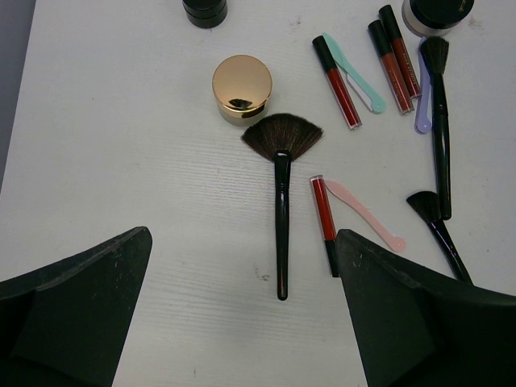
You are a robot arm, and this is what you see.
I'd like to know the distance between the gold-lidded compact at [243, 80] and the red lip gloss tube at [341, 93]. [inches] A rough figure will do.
4 inches
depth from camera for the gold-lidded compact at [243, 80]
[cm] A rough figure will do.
29 centimeters
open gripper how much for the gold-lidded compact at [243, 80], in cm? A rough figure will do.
5 centimeters
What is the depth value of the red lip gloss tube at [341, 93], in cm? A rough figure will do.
32 centimeters
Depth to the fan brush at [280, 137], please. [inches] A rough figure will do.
13 inches
